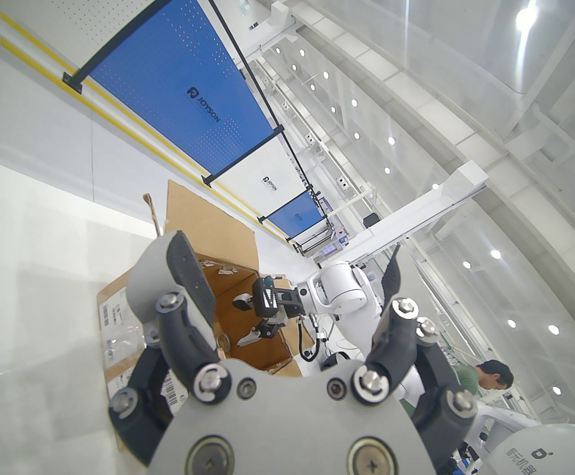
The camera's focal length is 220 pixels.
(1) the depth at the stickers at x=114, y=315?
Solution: 0.31 m.
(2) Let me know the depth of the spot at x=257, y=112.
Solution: 2.17 m.
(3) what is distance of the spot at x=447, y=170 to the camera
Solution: 4.99 m.
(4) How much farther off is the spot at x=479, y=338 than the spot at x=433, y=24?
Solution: 1.63 m.
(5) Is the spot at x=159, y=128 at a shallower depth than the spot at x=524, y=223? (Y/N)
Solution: Y.
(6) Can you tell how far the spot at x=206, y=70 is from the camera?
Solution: 1.70 m.
